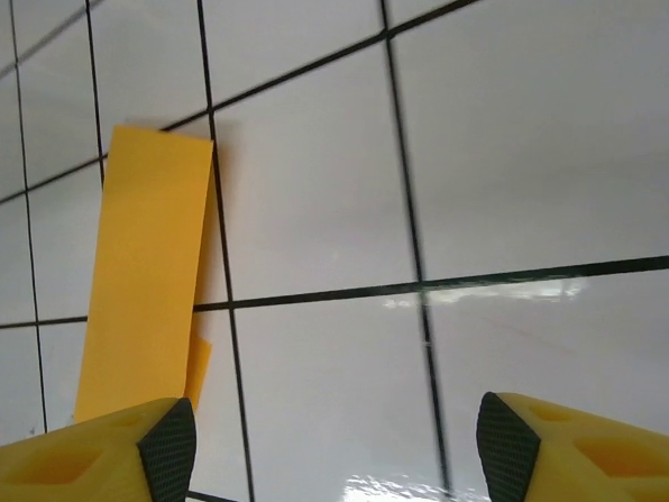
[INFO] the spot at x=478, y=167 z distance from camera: 15.8 cm
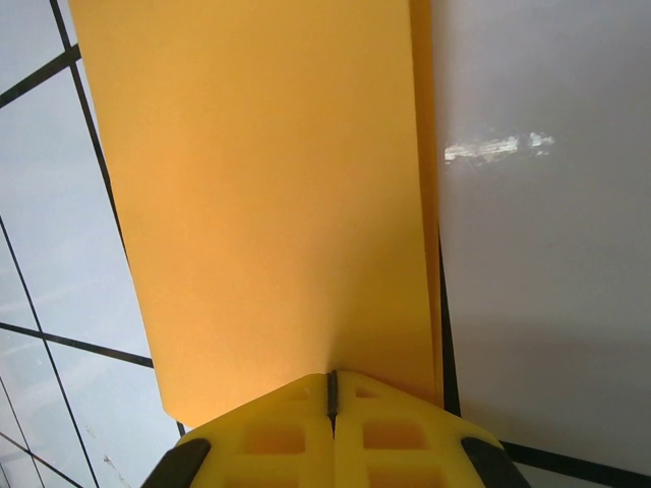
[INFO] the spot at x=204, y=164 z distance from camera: 9.3 cm
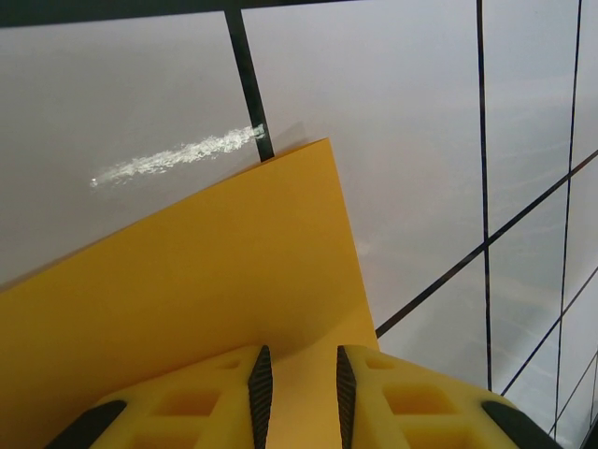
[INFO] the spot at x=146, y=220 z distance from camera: 7.1 cm
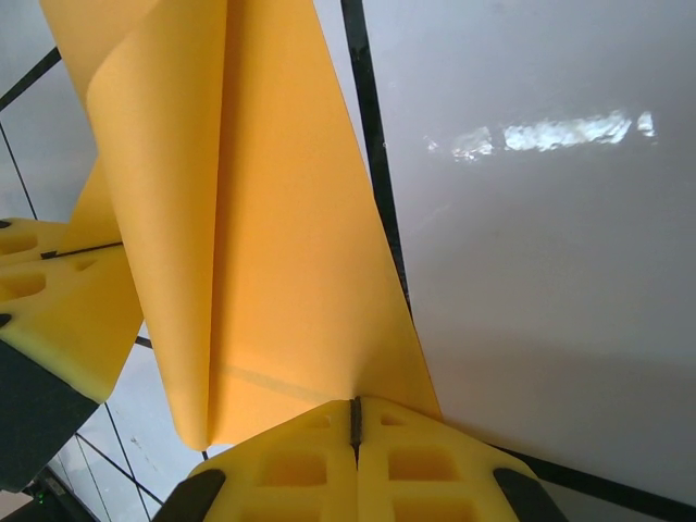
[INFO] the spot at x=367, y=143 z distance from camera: 7.1 cm
